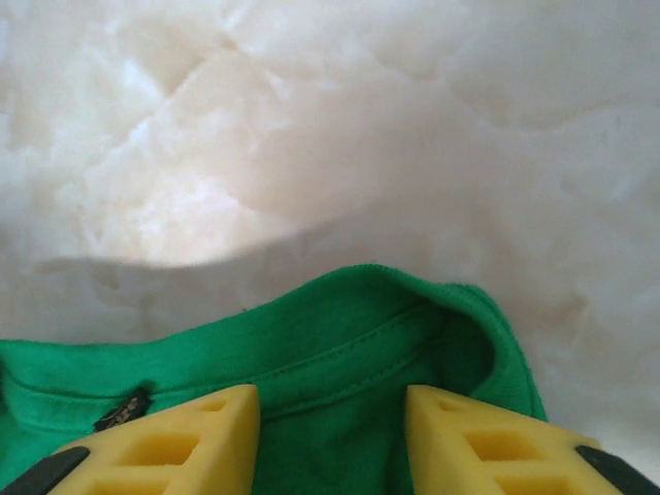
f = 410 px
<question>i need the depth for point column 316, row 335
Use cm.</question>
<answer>10.3</answer>
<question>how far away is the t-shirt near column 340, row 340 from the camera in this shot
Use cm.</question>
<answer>10.1</answer>
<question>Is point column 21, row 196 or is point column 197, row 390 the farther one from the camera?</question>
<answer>point column 21, row 196</answer>
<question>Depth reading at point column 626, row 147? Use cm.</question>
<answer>9.4</answer>
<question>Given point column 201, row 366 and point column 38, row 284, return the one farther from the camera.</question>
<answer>point column 38, row 284</answer>
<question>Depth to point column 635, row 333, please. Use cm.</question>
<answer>9.4</answer>
